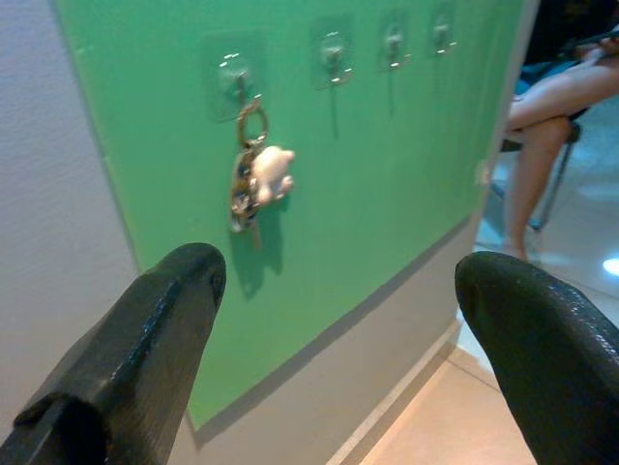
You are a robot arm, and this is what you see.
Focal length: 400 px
less depth (the point at 317,234 vs the point at 532,283):
the point at 532,283
viewer distance to the point at 181,214:
26.7 centimeters
farther from viewpoint the point at 524,396 vs the point at 292,232:
the point at 292,232
real distance the point at 317,234 to the point at 292,232:
3.9 centimeters
range to the point at 352,202:
41.4 centimeters
camera depth of the point at 132,335:
6.1 centimeters
